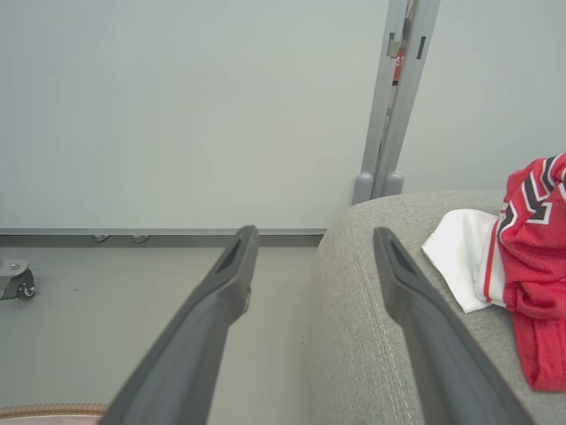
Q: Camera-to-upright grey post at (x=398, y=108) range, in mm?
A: 570
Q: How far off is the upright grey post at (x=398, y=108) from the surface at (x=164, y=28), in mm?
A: 442
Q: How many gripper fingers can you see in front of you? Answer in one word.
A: Two
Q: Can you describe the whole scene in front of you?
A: My two dark grey gripper fingers point toward a grey, rounded, fabric-like surface with a red, white and black cloth item on its right side. Behind it are plain pale panels with upright metal posts between them, standing on a grey floor. Part of a caster wheel shows at the left edge.
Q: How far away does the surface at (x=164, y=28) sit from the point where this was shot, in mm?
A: 512
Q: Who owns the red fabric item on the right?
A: I can't tell who owns it from the photo.
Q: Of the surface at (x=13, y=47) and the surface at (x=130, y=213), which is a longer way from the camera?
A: surface at (x=130, y=213)
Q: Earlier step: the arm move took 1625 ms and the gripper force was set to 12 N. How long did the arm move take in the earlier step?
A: The arm move took 1625 ms.
